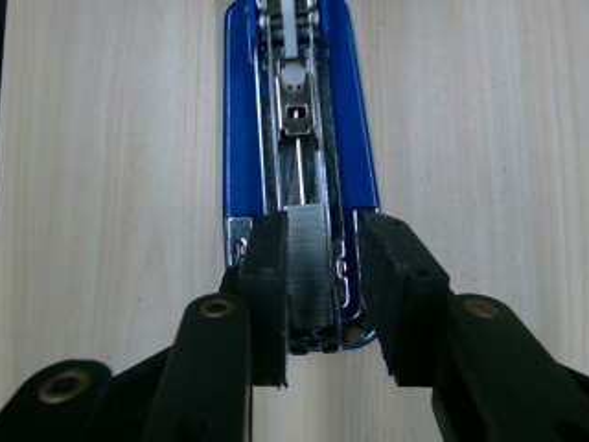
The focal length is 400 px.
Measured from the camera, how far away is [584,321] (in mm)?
154

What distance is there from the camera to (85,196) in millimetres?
156

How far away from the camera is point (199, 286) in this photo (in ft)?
0.502

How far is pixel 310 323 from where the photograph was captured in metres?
0.107

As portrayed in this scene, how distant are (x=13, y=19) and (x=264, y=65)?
0.364 feet

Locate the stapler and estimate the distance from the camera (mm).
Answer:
(299, 139), 131 mm

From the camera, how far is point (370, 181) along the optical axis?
0.144 meters

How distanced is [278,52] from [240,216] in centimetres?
5.6

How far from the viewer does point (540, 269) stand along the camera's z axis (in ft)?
0.509

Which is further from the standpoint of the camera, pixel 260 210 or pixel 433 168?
pixel 433 168

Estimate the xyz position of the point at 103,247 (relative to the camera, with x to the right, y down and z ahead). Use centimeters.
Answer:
(-7.4, 1.0, 15.4)

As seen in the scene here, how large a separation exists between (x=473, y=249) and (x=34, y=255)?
0.560 ft

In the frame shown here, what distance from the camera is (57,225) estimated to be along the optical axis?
0.508 feet

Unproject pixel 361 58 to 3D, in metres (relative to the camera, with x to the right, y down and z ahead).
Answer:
(0.027, -0.066, 0.163)

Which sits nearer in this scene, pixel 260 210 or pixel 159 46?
pixel 260 210

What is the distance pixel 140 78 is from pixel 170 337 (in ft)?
0.340

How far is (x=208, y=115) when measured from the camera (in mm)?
160

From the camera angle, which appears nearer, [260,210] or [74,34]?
[260,210]
